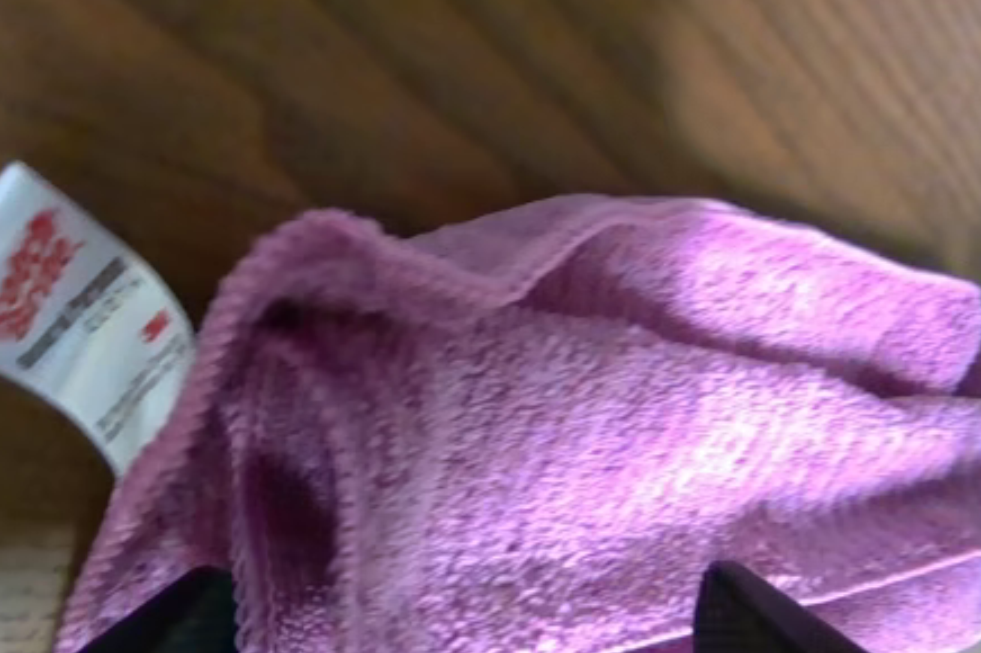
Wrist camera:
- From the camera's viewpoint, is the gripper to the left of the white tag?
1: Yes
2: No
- 2
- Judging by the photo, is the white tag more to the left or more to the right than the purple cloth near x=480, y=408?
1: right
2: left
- 2
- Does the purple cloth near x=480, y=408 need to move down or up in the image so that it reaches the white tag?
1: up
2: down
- 1
